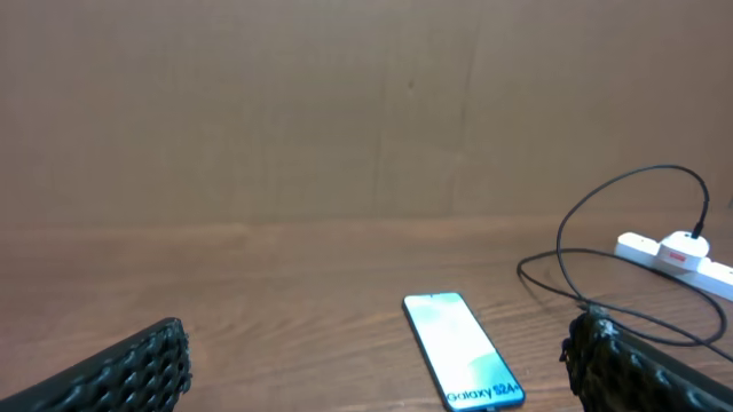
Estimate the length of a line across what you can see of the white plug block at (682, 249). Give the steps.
Actual size ~ 6.1 cm
Opposite edges: (673, 274), (689, 234)
Apparent size = sqrt((689 - 673)**2 + (274 - 234)**2) = 43 px
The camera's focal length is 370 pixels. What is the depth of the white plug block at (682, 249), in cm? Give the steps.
Depth = focal length * actual size / apparent size = 370 * 6.1 / 43 = 52.5 cm
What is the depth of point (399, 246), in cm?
58.5
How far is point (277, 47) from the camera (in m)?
0.540
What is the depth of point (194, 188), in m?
0.595
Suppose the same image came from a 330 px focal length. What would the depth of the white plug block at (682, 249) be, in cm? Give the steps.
Depth = focal length * actual size / apparent size = 330 * 6.1 / 43 = 46.8 cm
